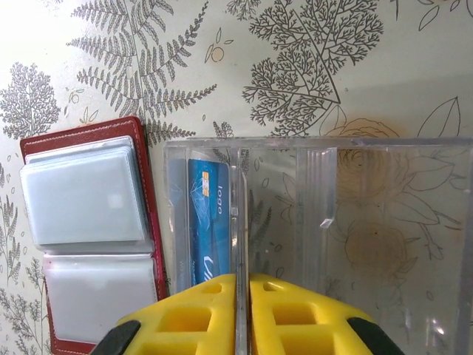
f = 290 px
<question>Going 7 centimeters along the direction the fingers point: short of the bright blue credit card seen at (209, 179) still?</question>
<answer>No</answer>
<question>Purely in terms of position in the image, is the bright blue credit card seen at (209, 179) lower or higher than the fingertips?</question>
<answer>Higher</answer>
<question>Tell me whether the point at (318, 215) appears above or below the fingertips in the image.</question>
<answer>Above</answer>
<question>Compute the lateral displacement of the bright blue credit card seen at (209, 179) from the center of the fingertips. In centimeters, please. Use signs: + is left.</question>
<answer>1.3</answer>
